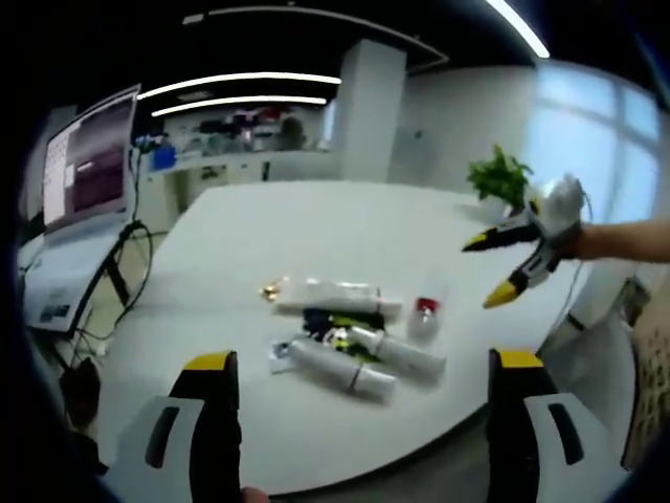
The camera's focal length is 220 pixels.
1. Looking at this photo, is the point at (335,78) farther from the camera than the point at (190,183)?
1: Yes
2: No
1
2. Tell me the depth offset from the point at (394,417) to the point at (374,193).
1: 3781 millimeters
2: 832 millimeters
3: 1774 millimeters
2
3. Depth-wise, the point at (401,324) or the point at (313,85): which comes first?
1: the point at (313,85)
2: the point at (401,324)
2
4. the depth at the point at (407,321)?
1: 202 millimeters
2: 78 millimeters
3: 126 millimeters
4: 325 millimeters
4
